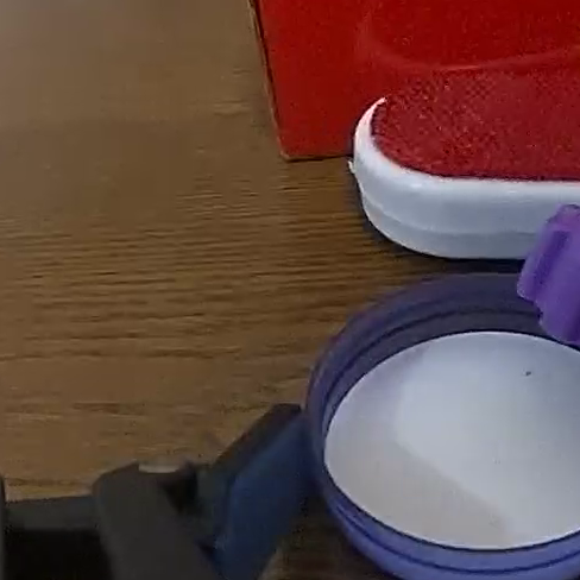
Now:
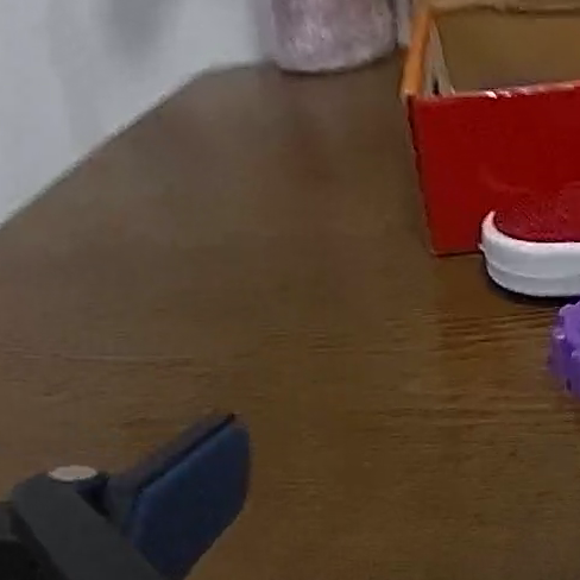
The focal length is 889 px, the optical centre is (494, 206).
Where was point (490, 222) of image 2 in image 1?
[367, 129]
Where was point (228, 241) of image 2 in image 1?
[14, 123]
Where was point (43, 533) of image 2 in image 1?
on the gripper
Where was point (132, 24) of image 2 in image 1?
out of view
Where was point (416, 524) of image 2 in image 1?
out of view
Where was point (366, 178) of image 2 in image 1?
[207, 19]
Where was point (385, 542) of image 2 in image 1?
out of view
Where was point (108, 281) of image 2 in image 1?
out of view
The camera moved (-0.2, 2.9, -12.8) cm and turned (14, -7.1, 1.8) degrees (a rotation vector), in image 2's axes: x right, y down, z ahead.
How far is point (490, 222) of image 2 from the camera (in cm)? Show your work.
Same point in image 1: (367, 129)
Lens distortion: small
With the camera's turn undone = (367, 129) rotated by (-14, 7.1, -1.8) degrees = (479, 350)
Parallax in y = 350 - 222 = 128 px
Pixels from centre = 350 - 206 = 144 px
Depth = (focal length · move down - pixels from centre · move ahead) / parallax = (889 · 2.9 - 144 · (-12.8)) / 128 = (2578.1 - (-1843.2)) / 128 = 4421.3 / 128 = 34.5 cm
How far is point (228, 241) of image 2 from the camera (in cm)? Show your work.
Same point in image 1: (14, 123)
Lens distortion: too large to triangulate
Depth by eye ≈ 42.6 cm
